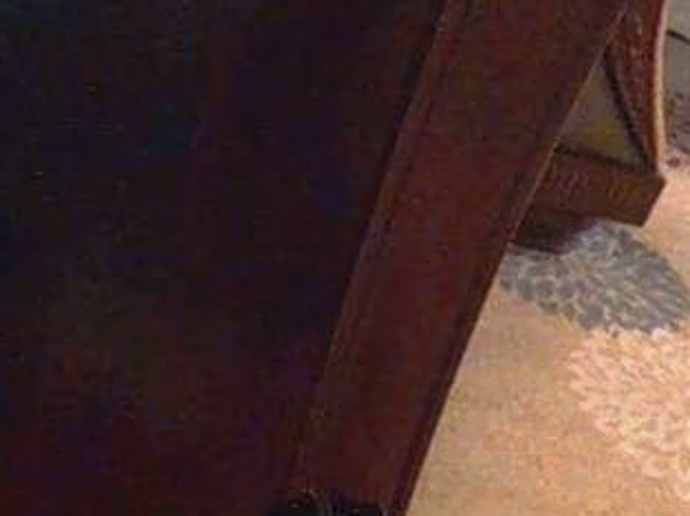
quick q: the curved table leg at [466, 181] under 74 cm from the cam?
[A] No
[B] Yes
[B]
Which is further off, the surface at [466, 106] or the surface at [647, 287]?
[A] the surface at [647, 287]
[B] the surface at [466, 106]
[A]
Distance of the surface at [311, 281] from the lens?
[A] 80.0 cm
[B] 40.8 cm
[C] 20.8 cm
[B]
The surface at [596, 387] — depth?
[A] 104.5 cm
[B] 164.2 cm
[A]
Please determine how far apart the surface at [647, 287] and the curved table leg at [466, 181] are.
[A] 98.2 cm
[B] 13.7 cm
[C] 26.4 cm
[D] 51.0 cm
[A]
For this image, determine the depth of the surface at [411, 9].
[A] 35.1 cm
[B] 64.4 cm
[A]
